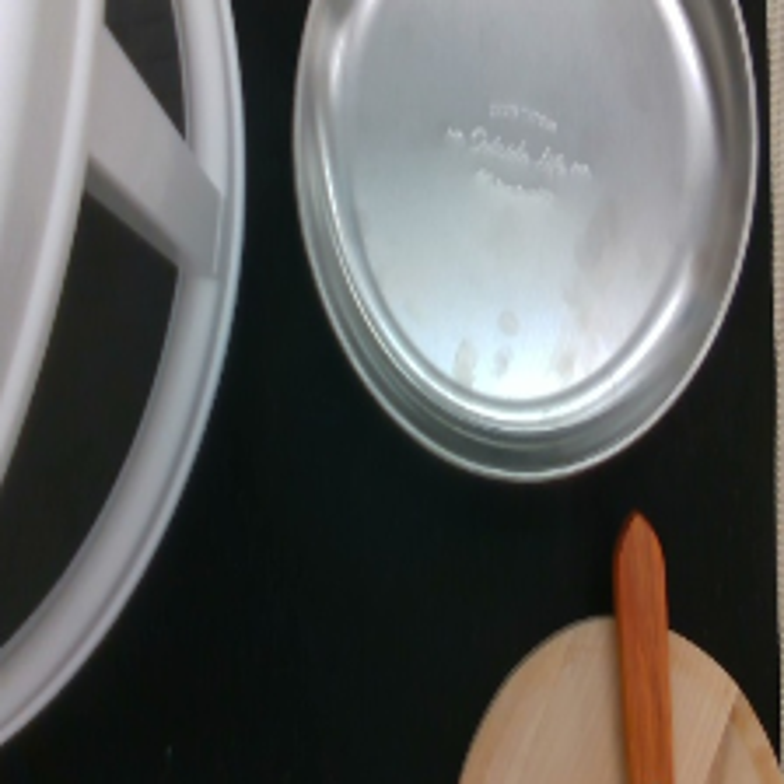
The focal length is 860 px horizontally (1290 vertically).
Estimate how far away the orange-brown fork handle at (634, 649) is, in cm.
29.8
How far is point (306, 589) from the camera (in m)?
0.318
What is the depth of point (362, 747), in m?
0.316
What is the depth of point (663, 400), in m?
0.319
